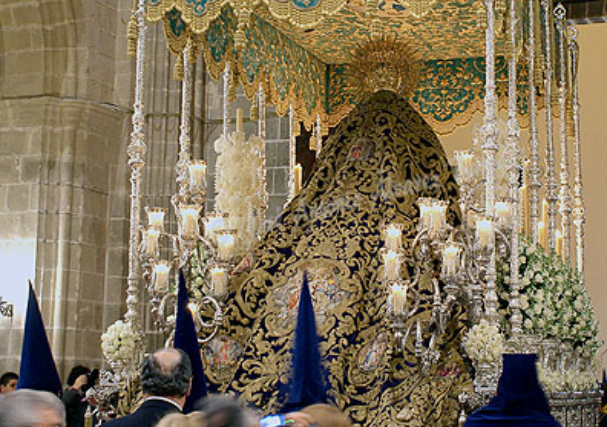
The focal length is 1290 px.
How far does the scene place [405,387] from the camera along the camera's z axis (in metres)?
7.86

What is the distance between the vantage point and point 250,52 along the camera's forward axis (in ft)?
31.4

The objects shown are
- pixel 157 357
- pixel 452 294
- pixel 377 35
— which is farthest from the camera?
pixel 377 35

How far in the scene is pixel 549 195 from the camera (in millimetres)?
9610

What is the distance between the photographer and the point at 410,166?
9042mm

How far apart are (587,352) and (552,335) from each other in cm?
65

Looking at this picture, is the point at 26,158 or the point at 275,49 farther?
the point at 26,158

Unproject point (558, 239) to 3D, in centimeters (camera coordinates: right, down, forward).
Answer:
(184, 19, 928)

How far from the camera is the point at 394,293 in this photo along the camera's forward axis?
304 inches

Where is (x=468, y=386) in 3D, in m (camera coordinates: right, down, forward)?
(1.00, 1.05, 7.87)

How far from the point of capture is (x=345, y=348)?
8.04 metres

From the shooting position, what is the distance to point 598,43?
650 inches

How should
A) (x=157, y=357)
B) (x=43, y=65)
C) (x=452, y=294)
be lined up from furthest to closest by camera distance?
1. (x=43, y=65)
2. (x=452, y=294)
3. (x=157, y=357)

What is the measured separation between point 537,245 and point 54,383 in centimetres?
372

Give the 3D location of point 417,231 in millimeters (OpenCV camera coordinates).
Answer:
(731, 118, 8255)

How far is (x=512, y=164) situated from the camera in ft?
25.7

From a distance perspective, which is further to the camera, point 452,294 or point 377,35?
point 377,35

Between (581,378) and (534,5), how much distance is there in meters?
2.74

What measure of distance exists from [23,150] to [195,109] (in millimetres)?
1832

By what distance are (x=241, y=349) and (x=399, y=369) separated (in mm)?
1029

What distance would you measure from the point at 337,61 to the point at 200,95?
2.74 meters

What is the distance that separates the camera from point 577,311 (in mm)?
8584

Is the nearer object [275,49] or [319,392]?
[319,392]
